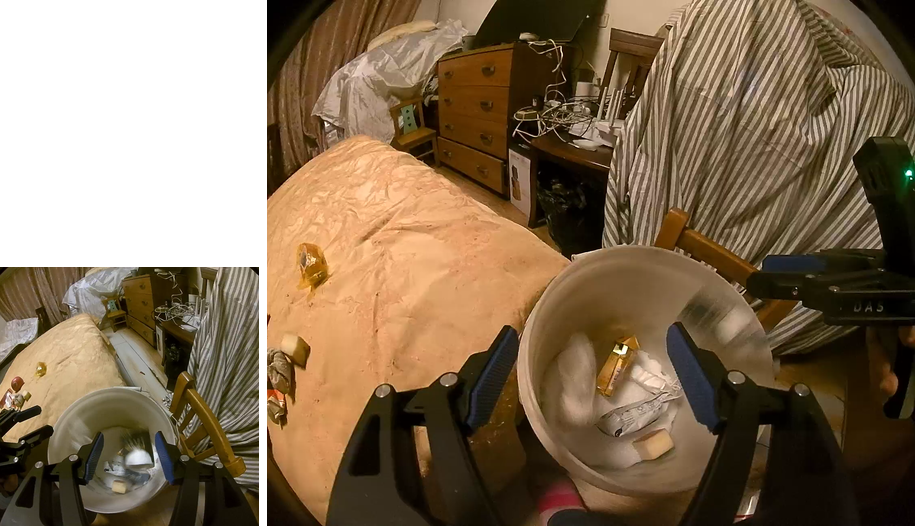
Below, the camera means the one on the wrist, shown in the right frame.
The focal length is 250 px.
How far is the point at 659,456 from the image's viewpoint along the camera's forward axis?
250 mm

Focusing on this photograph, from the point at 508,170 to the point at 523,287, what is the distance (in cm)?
105.4

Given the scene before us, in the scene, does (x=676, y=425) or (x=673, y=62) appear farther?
(x=673, y=62)

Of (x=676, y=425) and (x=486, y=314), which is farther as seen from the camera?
(x=676, y=425)

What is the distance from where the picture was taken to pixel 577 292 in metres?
0.265

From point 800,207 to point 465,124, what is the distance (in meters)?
1.562

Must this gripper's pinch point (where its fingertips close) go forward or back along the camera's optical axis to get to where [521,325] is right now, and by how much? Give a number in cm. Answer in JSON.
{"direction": "forward", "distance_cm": 9.5}

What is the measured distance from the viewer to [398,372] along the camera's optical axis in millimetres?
158

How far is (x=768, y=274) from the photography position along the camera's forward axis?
0.133 meters

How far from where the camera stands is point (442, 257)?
0.249 metres

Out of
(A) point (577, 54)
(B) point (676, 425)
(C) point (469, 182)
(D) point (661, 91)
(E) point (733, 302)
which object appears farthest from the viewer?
(C) point (469, 182)

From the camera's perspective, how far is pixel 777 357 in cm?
73.5

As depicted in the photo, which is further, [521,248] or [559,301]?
[521,248]

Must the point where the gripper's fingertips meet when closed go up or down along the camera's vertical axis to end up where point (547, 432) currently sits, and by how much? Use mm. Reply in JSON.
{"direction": "down", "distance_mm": 77}

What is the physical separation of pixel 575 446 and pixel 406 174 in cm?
57.5

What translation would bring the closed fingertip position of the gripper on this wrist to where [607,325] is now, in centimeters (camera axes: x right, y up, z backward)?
(2.0, -5.5, -23.0)

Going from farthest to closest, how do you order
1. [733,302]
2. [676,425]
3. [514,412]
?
[676,425], [733,302], [514,412]

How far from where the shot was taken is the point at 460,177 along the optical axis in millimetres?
1344

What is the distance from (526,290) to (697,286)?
20.2 cm

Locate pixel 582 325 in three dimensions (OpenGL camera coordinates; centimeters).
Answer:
(-1.6, -8.2, -33.2)

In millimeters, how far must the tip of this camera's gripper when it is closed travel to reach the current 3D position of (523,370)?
80

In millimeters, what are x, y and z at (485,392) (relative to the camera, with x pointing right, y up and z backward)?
(-39, -45, -74)

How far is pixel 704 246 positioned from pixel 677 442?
30.0 centimetres

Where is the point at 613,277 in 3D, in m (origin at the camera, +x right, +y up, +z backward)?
(0.022, -0.014, -0.285)

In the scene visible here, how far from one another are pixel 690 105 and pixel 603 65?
0.730 metres

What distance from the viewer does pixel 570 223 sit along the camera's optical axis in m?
0.824

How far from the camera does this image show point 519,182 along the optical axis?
1097 mm
